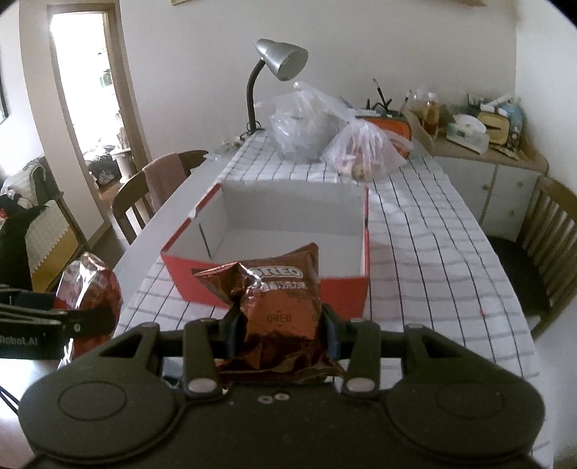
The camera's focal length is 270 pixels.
I wonder if pixel (465, 98) is further away from the camera than pixel (317, 359). (yes/no)
Yes
What's the distance from my viewpoint to pixel (312, 50) in mm? Number only.
860
what is distance of pixel (241, 372) to the camera
Give it in mm. Number only.
105
Which lies at the greater depth: pixel (473, 205) or pixel (401, 254)?
pixel (473, 205)
What distance is pixel (456, 372) from the camera at in mm? Number only.
54
